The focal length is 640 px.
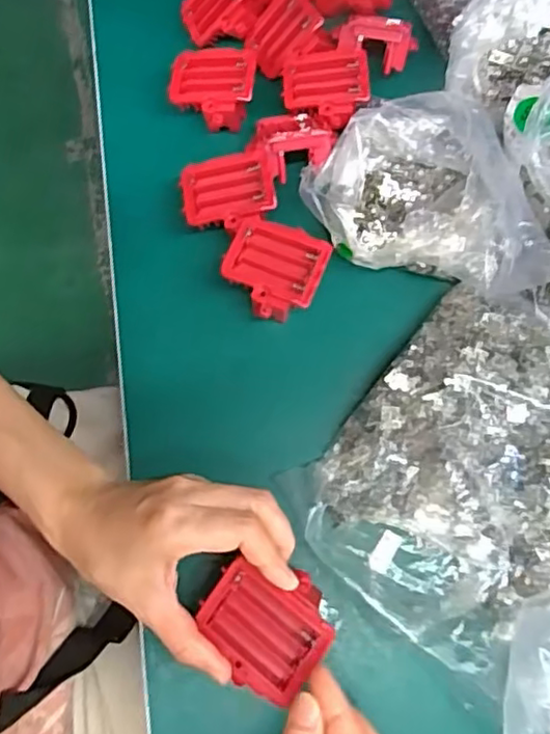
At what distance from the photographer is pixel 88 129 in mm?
1299

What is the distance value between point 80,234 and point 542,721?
3.813ft

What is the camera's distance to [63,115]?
52.98 inches

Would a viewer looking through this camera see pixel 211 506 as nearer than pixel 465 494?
Yes

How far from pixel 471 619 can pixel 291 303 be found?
0.705ft

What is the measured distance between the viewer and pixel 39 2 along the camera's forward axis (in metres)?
1.410

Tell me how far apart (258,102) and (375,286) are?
0.623ft

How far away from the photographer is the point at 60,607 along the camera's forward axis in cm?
44.3

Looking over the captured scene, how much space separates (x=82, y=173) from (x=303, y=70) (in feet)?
3.130

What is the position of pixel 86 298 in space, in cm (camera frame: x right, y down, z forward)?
(-38.6, -15.6, 127.4)

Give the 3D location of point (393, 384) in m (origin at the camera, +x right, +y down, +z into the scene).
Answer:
(0.075, 0.004, 0.420)

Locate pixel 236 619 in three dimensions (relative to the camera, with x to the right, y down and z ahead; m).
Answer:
(-0.023, 0.132, 0.385)

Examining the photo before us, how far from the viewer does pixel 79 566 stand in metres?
0.378

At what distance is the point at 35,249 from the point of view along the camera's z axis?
1.310m

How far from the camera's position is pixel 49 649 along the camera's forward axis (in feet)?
1.456

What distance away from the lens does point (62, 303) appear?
1.282 m

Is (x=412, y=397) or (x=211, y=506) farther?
(x=412, y=397)

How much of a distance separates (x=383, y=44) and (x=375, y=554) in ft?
1.264

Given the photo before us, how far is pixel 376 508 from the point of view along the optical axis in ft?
1.391

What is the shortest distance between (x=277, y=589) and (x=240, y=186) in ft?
0.855
